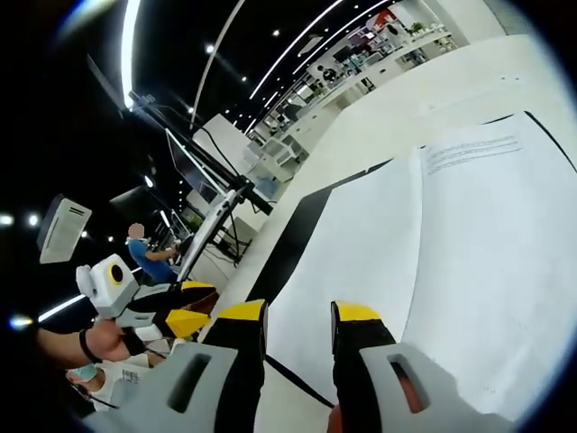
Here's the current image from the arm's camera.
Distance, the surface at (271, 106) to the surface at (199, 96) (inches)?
97.0 in or so.
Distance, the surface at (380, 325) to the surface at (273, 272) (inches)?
9.9 in or so.
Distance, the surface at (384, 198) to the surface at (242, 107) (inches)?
224.8 in or so.
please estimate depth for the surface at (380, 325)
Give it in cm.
About 8.5 cm from the camera.
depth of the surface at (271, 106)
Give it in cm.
That's 485.4 cm.
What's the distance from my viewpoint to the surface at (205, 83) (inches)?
The camera is 106.5 in from the surface at (205, 83).
